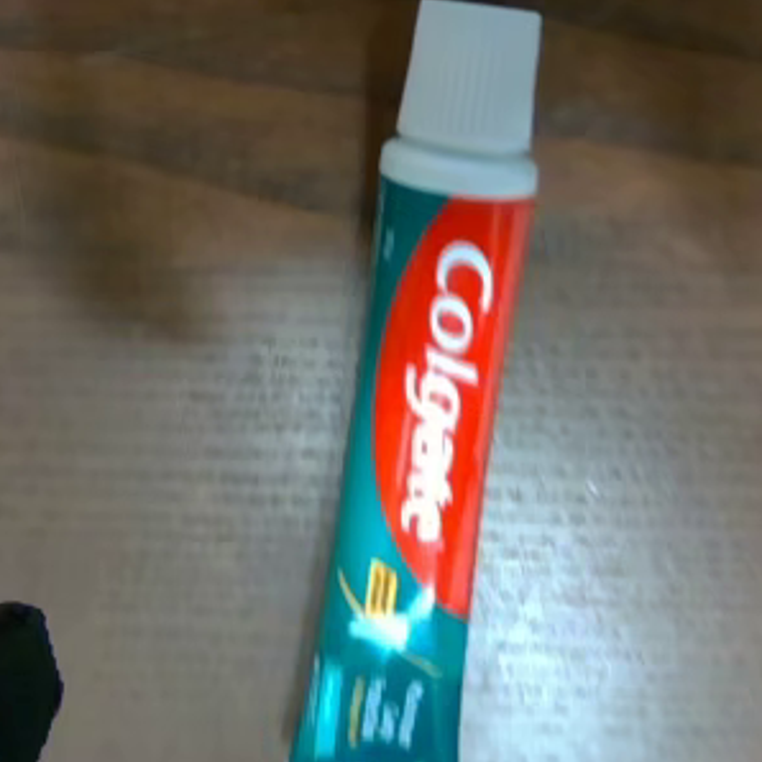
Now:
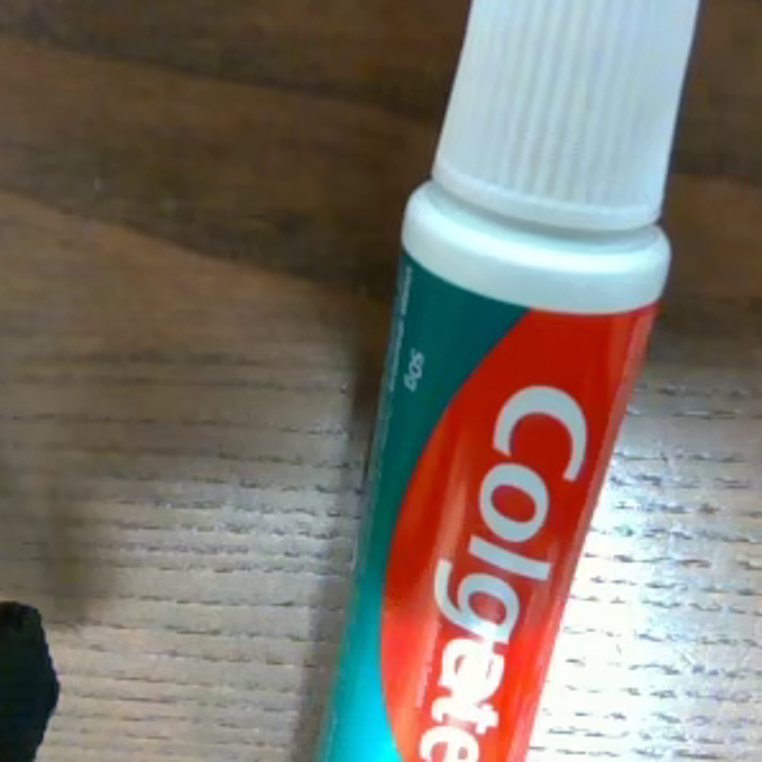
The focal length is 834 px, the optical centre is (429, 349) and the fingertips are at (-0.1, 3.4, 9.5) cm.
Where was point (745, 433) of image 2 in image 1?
[611, 313]
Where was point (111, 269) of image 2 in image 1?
[193, 209]
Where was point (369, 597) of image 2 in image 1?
[365, 404]
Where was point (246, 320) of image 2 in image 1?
[281, 242]
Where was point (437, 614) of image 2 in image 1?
[408, 408]
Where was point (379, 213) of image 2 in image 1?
[366, 166]
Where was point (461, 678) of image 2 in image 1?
[426, 459]
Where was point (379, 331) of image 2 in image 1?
[368, 241]
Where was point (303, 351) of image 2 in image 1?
[319, 263]
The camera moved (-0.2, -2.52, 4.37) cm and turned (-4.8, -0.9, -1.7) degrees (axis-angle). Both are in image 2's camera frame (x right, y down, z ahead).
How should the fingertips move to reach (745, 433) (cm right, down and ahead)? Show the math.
Same point in image 1: (611, 313)
Lens distortion: small
With the camera's turn undone = (611, 313) rotated by (4.8, 0.9, 1.7) degrees = (628, 248)
Parallax in y = 248 - 433 = -185 px
Pixels from centre = 248 - 349 = -101 px
Depth = (focal length * move down - pixels from centre * move ahead) / parallax = (834 * (-2.52) - (-101) * 4.37) / (-185) = (-2101.68 - (-441.37)) / (-185) = -1660.31 / (-185) = 9.0 cm
Right of the camera = (x - centre x) * depth / focal length = (745 - 429) * 9.0 / 834 = 3.4 cm
Down from the camera = (y - centre y) * depth / focal length = (433 - 349) * 9.0 / 834 = 0.9 cm
Offset = (right, down, depth) - fingertips = (3.4, 0.9, 9.0) - (-0.1, 3.4, 9.5) = (3.5, -2.5, -0.5) cm
Between the fingers? no
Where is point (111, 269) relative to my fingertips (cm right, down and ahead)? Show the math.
Same point in image 1: (193, 209)
Lens distortion: small
With the camera's turn undone = (193, 209) rotated by (4.8, 0.9, 1.7) degrees = (208, 130)
Parallax in y = 130 - 269 = -139 px
Pixels from centre = 130 - 349 = -219 px
Depth = (focal length * move down - pixels from centre * move ahead) / parallax = (834 * (-2.52) - (-219) * 4.37) / (-139) = (-2101.68 - (-957.03)) / (-139) = -1144.65 / (-139) = 8.2 cm
Right of the camera = (x - centre x) * depth / focal length = (111 - 429) * 8.2 / 834 = -3.1 cm
Down from the camera = (y - centre y) * depth / focal length = (269 - 349) * 8.2 / 834 = -0.8 cm
Offset = (right, down, depth) - fingertips = (-3.1, -0.8, 8.2) - (-0.1, 3.4, 9.5) = (-3.0, -4.2, -1.3) cm
Between the fingers? no
